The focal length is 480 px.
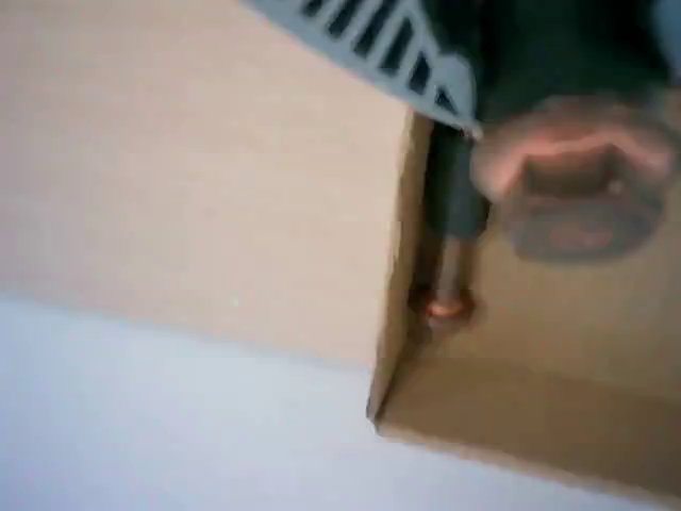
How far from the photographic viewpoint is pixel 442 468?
26.1cm

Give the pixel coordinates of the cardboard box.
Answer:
(396, 267)

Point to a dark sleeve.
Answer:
(532,48)

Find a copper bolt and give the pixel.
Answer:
(580, 186)
